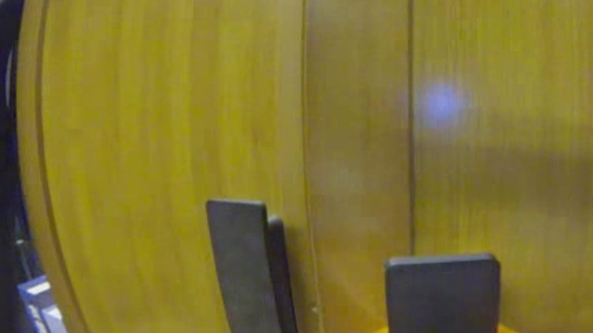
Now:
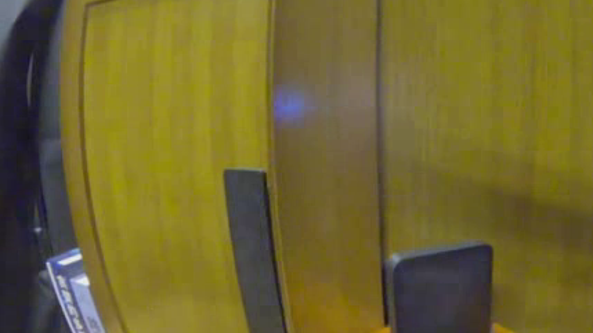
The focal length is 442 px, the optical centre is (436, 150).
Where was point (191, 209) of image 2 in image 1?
[167, 234]
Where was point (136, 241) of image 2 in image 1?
[106, 268]
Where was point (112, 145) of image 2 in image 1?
[74, 153]
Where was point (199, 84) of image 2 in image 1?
[173, 76]
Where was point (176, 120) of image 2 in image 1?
[145, 122]
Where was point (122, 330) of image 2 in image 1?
out of view
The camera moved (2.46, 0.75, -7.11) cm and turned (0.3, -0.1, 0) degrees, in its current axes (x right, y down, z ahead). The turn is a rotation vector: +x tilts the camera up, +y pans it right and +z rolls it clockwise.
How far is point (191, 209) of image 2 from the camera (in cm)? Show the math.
Same point in image 1: (167, 234)
Lens distortion: too large to triangulate
Depth ≈ 30.0 cm
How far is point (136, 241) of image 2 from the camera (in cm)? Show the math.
Same point in image 1: (106, 268)
Lens distortion: too large to triangulate
Depth ≈ 31.1 cm
